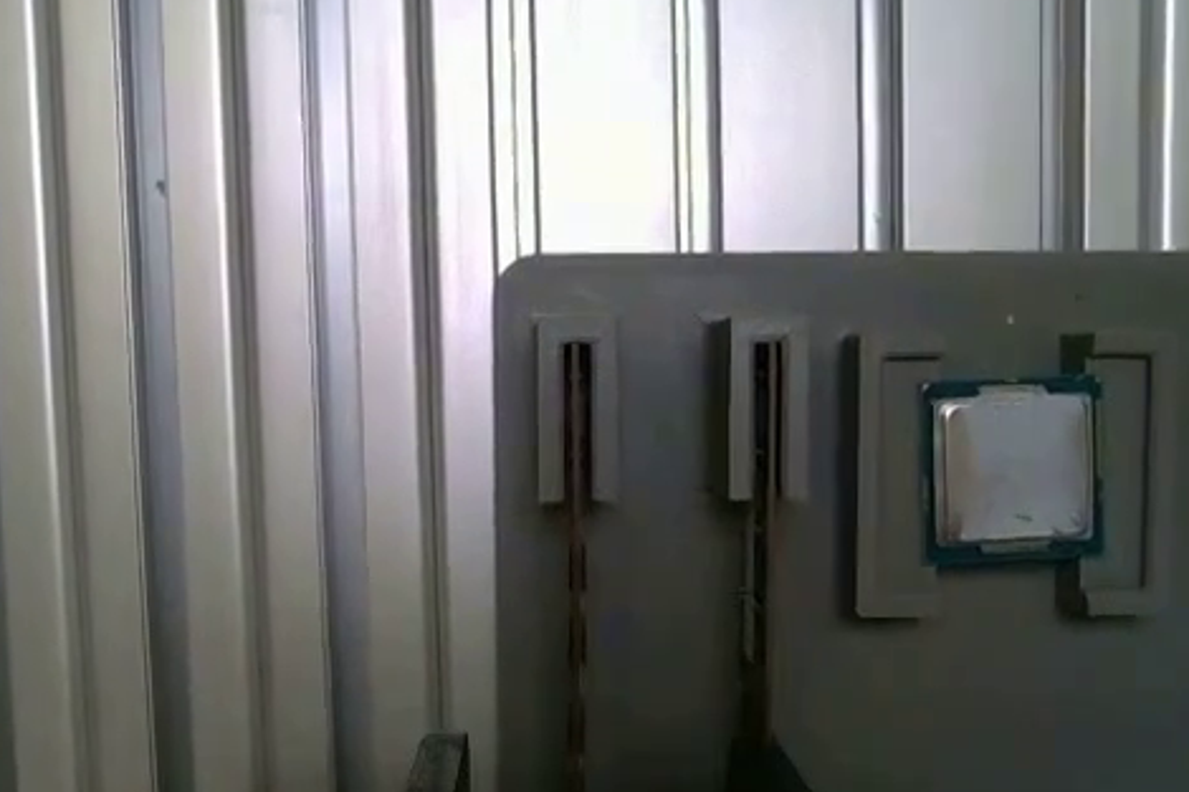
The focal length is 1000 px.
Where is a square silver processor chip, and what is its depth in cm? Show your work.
Position in the image: (1015, 446)
Edges: (932, 468), (1094, 468)
Size in pixels = 1094 - 932 = 162 px
Real size ≈ 3.3 cm
Depth = focal length × real size / size in pixels = 1000 × 3.3 / 162 = 20.4 cm
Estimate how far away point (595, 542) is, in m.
0.209
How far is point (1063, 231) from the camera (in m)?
0.211
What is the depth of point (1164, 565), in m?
0.200
